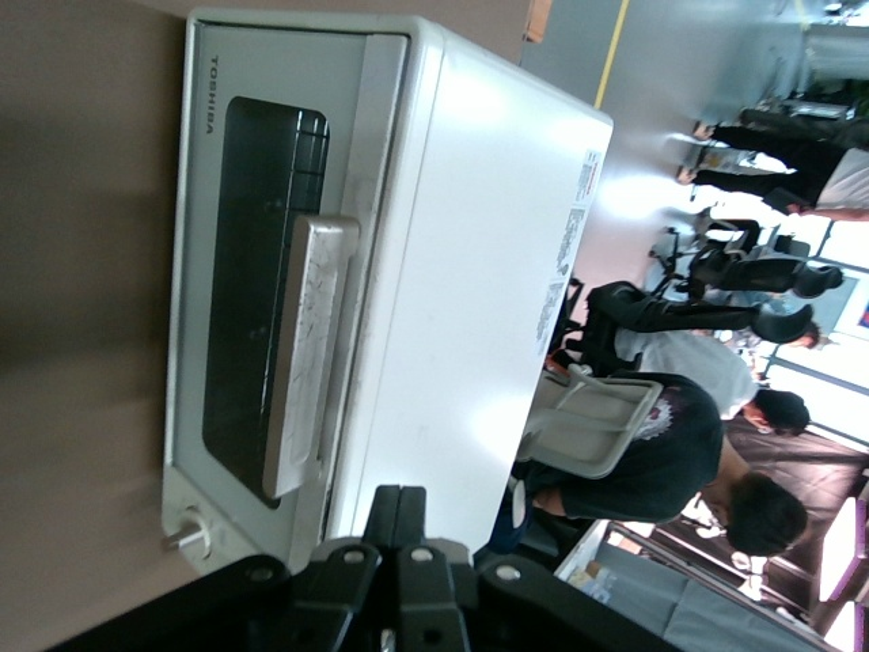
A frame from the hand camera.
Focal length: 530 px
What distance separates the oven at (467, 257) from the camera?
around 268 mm

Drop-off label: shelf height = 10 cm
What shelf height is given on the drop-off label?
The drop-off label gives a shelf height of 10 cm.

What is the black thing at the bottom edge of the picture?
It's part of my gripper.

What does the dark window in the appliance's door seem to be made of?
Glass, by the look of it

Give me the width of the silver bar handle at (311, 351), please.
around 25 mm

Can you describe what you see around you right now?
A white Toshiba countertop oven with a dark window and a worn handle is right in front of me, and the whole view is turned on its side. Beyond it, several people are sitting or standing in a large, bright room with chairs and desks. Part of my black gripper shows at the bottom of the picture.

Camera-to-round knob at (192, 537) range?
around 348 mm

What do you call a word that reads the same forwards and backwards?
A palindrome

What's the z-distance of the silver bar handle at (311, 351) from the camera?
around 229 mm

